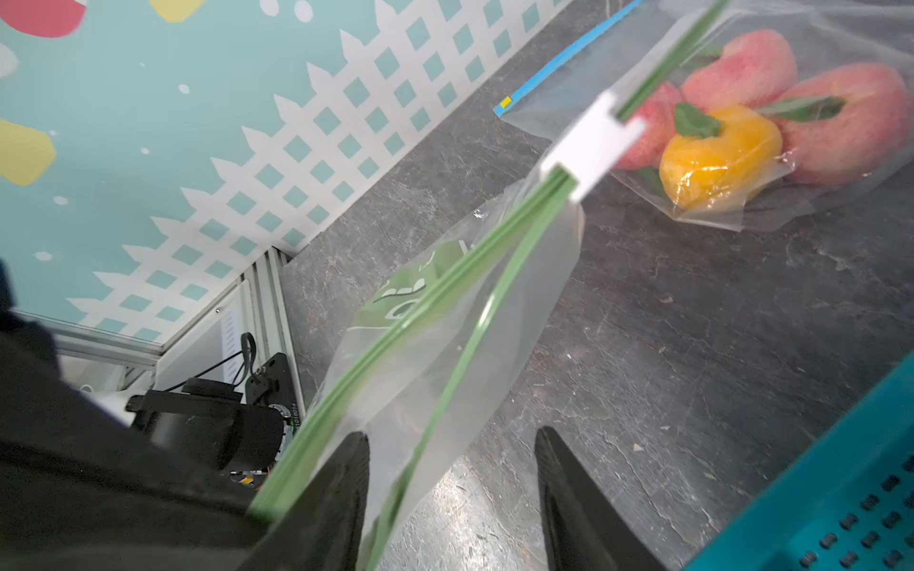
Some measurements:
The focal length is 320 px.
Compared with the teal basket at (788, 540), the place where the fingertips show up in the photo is higher.
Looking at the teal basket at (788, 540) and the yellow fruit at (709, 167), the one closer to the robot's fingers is the teal basket.
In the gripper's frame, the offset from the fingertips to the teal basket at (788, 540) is 13.0 cm right, 5.3 cm down and 0.7 cm forward.
